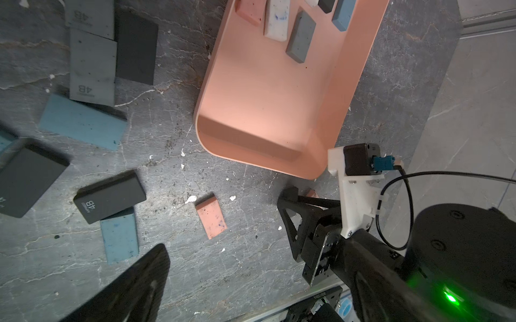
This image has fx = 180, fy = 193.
To point right at the grey eraser at (303,29), I need to shift 53 millimeters right and 114 millimeters up.
For the fingertips to be even with the grey eraser at (303,29), the arm must advance 181 millimeters.
In the wrist camera view, aligning the jaws with the blue eraser at (68,119) takes a move of 133 millimeters left and 51 millimeters up.
